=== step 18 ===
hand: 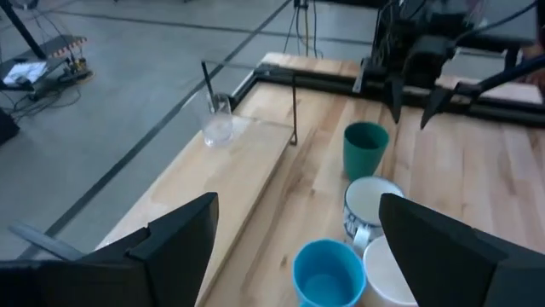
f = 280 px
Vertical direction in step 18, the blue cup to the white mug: up.
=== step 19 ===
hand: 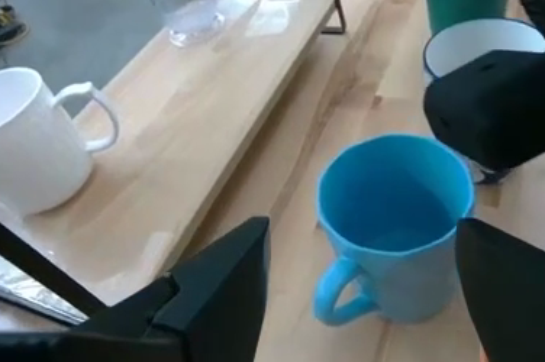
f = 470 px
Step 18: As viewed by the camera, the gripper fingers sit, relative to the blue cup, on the left.
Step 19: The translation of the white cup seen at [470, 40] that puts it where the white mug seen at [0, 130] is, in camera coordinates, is 32cm left, 7cm down and 3cm back.
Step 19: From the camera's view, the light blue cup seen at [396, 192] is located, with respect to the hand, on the right.
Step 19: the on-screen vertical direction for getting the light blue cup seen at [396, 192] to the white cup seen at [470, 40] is up
